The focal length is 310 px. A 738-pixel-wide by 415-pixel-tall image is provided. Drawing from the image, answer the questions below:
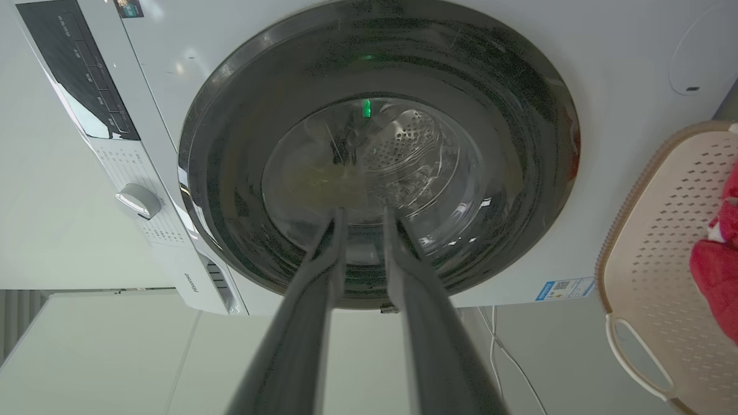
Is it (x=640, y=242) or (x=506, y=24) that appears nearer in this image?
(x=506, y=24)

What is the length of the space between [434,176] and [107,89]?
0.417 meters

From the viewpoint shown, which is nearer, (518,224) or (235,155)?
(235,155)

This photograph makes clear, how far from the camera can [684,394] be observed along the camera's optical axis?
367mm

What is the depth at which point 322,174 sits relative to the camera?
1.414 feet

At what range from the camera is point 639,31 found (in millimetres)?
321

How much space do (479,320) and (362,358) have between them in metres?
0.523

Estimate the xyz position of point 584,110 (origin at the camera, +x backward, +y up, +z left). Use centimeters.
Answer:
(-37.3, 11.9, -26.2)

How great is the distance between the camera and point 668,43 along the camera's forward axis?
33.1 cm

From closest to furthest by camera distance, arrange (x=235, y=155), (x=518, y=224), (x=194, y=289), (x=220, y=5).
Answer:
1. (x=220, y=5)
2. (x=235, y=155)
3. (x=518, y=224)
4. (x=194, y=289)

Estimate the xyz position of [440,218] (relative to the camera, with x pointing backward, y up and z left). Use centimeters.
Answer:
(-48.0, -1.7, -11.0)

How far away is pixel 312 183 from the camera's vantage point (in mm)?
437

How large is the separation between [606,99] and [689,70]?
10.5cm

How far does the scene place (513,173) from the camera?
37.8 centimetres

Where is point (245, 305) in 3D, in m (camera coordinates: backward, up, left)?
(-0.586, -0.188, 0.238)

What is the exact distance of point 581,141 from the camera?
40.1 centimetres

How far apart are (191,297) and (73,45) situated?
44.3cm

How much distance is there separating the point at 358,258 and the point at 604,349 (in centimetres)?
57.6

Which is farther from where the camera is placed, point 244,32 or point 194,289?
point 194,289

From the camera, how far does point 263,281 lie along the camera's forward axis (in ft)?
1.607

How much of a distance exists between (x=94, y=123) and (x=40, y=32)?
10.5 cm

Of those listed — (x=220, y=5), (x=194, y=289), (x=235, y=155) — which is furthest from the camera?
(x=194, y=289)

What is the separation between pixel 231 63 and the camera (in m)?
0.288
